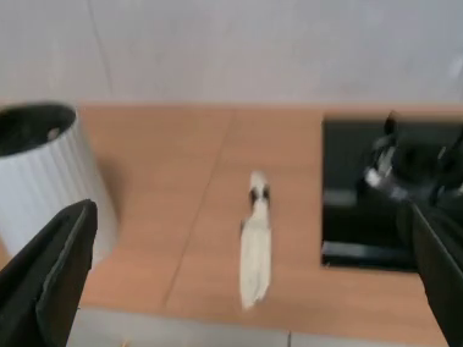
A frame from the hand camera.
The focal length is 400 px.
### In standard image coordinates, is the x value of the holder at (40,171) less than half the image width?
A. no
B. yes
B

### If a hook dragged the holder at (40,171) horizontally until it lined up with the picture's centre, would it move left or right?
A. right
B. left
A

